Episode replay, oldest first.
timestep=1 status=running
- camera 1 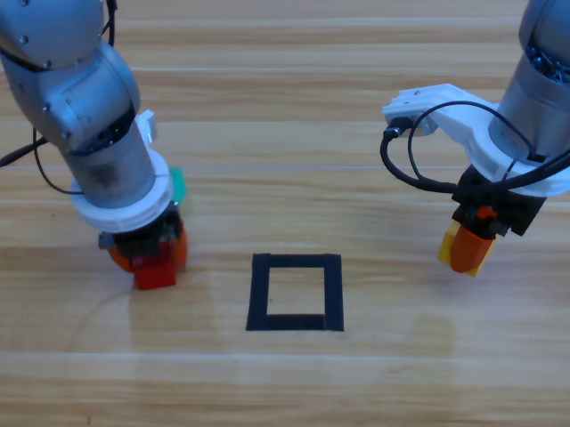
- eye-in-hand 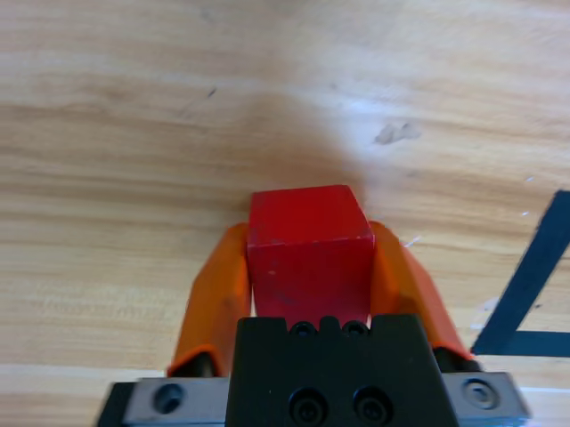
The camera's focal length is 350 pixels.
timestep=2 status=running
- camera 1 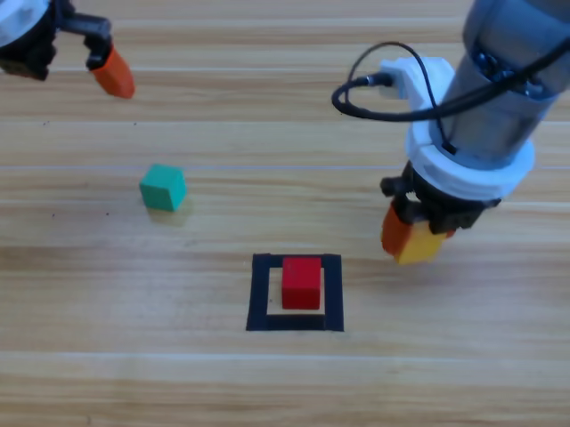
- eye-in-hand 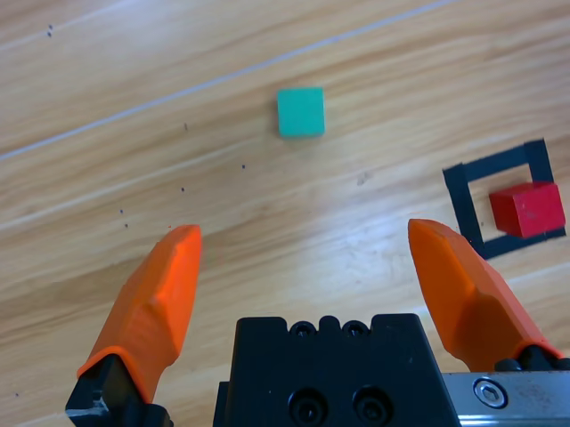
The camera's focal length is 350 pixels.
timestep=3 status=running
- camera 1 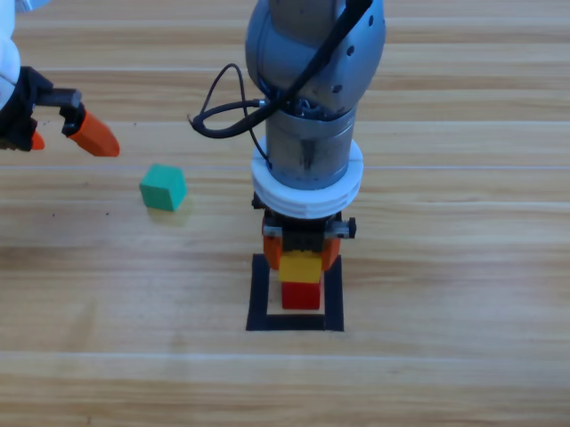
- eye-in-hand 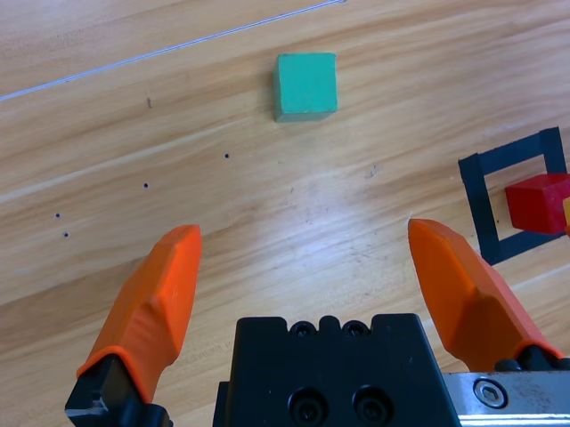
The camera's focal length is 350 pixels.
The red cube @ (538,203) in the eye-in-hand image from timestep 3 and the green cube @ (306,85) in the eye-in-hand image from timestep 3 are 212 mm apart.
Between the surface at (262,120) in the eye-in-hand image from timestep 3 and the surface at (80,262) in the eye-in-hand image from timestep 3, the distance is 181 mm.
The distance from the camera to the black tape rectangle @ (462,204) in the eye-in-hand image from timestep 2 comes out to 351 mm.
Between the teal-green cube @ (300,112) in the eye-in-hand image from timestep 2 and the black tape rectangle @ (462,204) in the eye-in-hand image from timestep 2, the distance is 189 mm.
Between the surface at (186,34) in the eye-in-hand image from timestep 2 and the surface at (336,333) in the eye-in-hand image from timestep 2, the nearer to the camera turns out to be the surface at (336,333) in the eye-in-hand image from timestep 2.
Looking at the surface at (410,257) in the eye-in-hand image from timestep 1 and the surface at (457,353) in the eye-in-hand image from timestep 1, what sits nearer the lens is the surface at (457,353) in the eye-in-hand image from timestep 1.
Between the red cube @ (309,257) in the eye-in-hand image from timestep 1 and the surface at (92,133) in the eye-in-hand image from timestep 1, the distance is 93 mm.
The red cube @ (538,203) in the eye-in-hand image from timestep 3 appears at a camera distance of 283 mm.
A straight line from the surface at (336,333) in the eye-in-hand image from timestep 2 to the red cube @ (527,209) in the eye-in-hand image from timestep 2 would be 313 mm long.
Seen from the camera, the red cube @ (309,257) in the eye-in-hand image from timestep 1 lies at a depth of 113 mm.
